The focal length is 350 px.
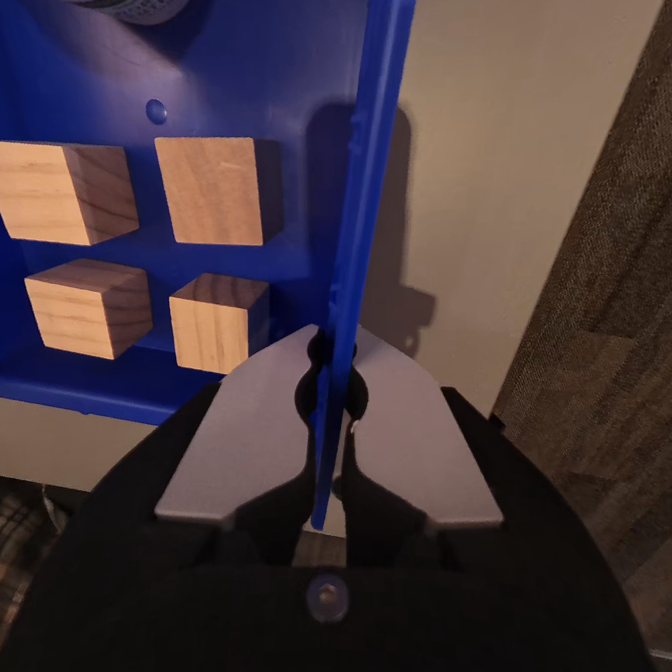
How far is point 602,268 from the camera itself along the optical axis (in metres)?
0.879

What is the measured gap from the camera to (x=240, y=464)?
0.071m

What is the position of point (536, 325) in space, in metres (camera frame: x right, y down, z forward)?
(0.541, -0.025, 0.961)

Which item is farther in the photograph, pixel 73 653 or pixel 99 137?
pixel 99 137

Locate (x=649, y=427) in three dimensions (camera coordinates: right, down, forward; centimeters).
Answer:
(94.0, 27.8, 105.7)

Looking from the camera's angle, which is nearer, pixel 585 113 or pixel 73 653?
pixel 73 653

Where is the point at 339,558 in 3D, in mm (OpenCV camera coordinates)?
(17, 1035, 1574)

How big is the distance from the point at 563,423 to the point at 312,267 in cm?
119.7

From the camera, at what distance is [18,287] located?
0.655 feet

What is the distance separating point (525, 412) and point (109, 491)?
1220 mm

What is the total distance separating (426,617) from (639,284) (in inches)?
44.34

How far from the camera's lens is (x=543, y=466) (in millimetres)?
1171

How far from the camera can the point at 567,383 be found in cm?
102.6

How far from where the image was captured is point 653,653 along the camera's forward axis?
155.6 centimetres

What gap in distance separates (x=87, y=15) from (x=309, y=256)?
129mm

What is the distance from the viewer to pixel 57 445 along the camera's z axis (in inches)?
11.14

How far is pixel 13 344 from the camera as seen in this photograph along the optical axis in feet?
0.649

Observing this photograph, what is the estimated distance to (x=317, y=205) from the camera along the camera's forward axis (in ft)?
0.554

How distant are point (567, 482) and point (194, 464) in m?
1.465

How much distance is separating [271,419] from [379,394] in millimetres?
29
